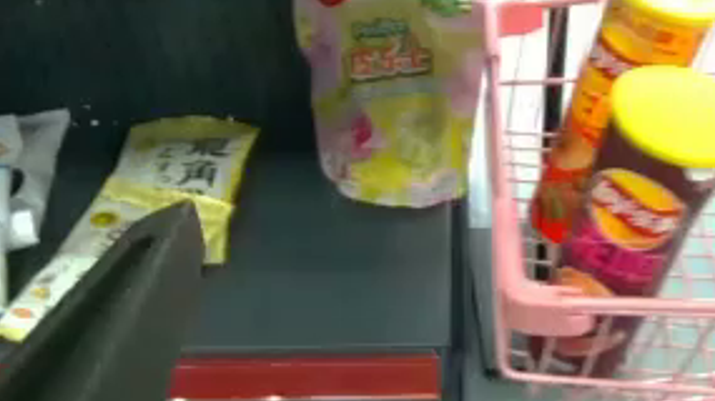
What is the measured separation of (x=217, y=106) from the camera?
0.867 metres

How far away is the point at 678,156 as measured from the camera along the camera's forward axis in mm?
364

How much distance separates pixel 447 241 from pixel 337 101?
16.0cm

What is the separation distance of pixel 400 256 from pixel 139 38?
0.328 m

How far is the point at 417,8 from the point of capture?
0.703m

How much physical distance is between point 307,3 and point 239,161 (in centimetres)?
17.4

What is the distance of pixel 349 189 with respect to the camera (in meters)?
0.778

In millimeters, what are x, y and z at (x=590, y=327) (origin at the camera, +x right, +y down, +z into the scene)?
(127, 69, 433)

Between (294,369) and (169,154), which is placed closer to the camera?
(294,369)

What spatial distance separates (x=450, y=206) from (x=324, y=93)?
0.154 m

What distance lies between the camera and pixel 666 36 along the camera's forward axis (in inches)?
18.18

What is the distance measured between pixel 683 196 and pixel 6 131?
0.655 m

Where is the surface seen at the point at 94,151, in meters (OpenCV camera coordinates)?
(-0.264, -0.048, 0.874)

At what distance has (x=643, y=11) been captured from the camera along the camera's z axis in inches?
18.11

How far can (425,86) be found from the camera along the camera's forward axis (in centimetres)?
71.8

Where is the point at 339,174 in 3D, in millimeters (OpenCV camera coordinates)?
(-14, -23, 783)

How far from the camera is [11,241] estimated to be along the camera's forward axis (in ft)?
2.512

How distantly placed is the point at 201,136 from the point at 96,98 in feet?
0.383

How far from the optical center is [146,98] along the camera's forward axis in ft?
2.846
